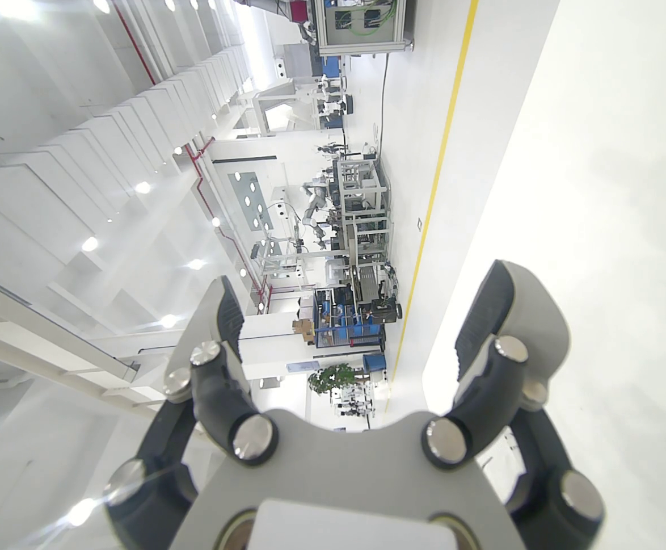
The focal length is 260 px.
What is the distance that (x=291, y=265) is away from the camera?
525.1cm

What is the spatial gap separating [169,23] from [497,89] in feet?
19.285

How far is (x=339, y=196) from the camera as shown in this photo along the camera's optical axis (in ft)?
13.614

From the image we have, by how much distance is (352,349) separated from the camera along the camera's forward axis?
6062 mm

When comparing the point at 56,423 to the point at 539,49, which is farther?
the point at 56,423

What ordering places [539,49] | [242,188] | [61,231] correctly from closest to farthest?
[539,49]
[61,231]
[242,188]

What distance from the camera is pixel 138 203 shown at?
426.9 cm

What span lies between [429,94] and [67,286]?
4.720m

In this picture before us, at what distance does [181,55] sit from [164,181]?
2.340 m

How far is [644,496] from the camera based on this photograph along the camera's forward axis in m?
0.190

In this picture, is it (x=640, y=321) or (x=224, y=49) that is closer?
(x=640, y=321)

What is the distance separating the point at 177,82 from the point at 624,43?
5.682 meters

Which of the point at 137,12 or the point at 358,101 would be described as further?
the point at 358,101

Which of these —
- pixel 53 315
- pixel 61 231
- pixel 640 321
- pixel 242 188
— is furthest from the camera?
pixel 242 188

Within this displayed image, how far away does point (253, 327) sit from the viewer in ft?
21.247

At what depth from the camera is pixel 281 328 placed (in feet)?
20.863

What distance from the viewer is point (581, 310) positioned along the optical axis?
0.227 metres

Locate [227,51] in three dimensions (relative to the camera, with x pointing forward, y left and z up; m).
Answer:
(5.207, 2.199, 4.707)

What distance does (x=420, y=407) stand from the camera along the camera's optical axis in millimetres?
3460

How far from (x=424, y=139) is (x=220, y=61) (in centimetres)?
515.5

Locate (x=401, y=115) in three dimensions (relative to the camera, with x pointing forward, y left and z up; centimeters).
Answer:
(288.4, -84.6, 194.3)

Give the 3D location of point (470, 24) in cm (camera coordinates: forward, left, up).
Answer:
(142.1, -86.4, 157.2)

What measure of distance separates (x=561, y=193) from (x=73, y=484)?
6.063 m
